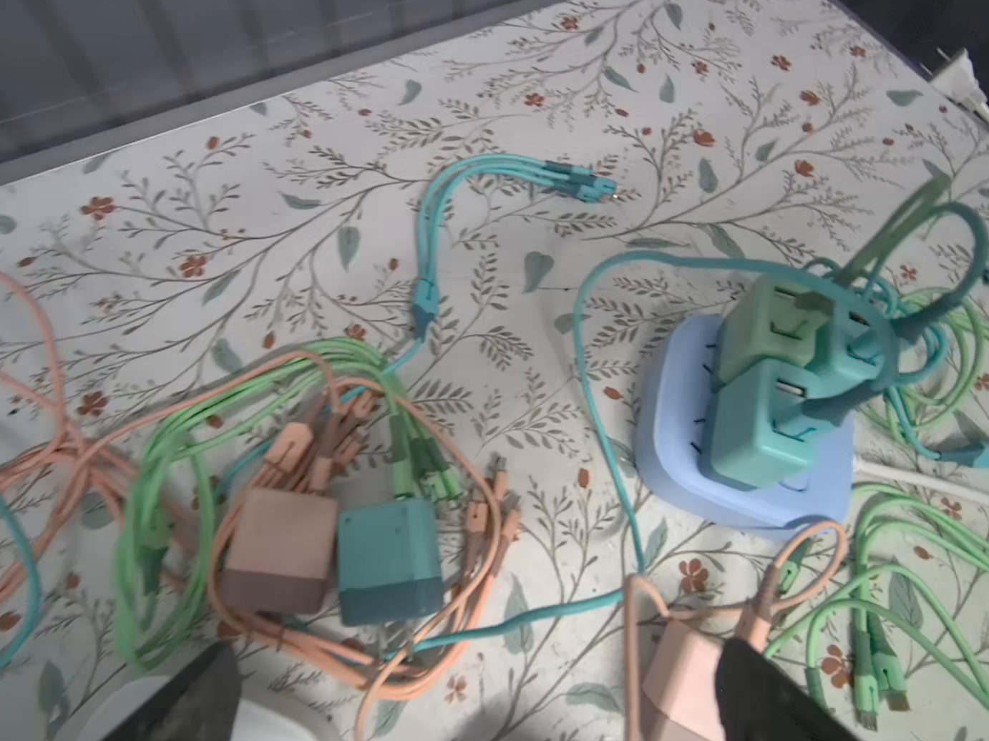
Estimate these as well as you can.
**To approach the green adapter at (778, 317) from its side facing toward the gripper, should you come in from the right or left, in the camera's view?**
left

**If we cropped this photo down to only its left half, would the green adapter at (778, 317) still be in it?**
no

